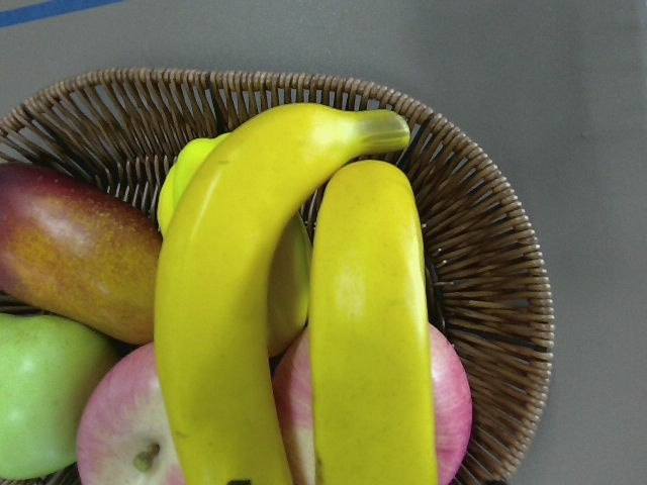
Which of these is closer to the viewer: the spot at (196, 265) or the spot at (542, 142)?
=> spot at (196, 265)
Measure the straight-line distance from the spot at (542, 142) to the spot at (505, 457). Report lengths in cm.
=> 15.1
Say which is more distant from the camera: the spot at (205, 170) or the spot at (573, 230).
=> spot at (573, 230)
